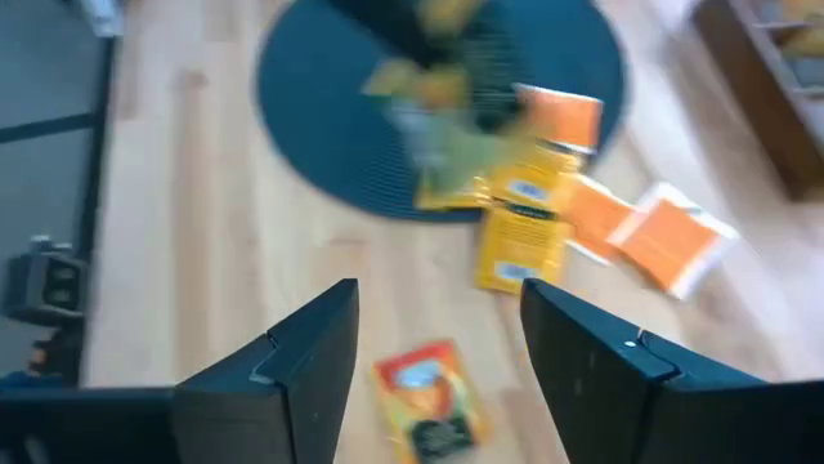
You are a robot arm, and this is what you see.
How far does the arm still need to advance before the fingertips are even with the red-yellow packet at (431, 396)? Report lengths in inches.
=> 5.6 in
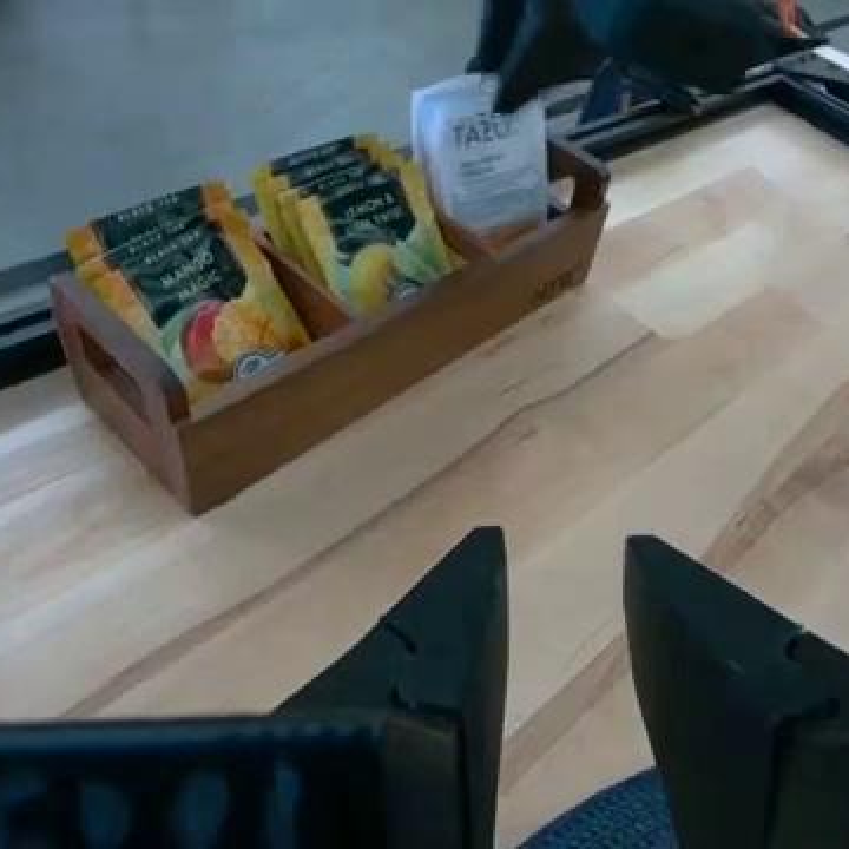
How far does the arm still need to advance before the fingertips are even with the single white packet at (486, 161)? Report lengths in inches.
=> 10.8 in
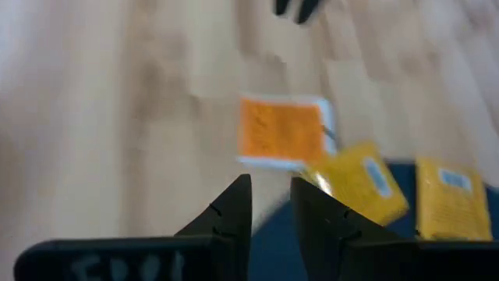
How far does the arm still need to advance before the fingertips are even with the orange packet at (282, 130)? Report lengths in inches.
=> 4.2 in
